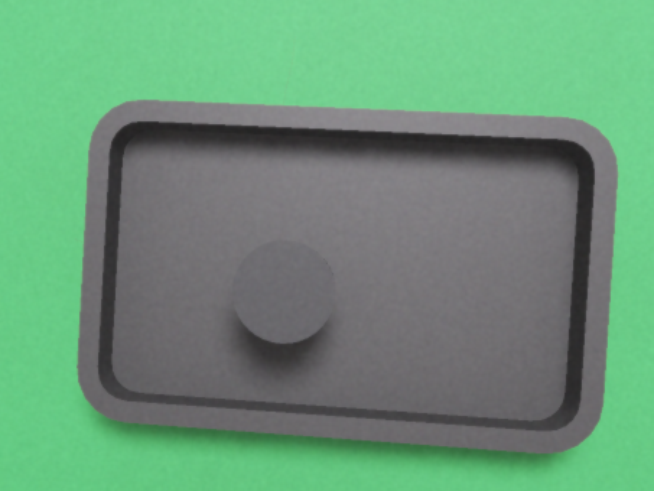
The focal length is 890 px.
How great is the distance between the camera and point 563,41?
0.270 m

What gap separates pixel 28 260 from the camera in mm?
270

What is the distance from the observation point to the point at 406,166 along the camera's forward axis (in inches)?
10.50

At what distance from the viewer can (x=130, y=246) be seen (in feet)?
0.875

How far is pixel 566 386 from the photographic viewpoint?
26.4cm

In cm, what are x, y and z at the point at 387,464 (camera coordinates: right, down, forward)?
(1.8, 6.6, 26.8)

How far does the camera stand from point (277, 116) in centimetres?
25.1

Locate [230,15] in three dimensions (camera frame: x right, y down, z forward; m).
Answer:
(-0.030, -0.070, 0.271)

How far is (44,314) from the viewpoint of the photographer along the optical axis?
269mm

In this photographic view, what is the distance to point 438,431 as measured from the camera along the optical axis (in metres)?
0.249

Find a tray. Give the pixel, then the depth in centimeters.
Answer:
(407, 244), 26.6 centimeters
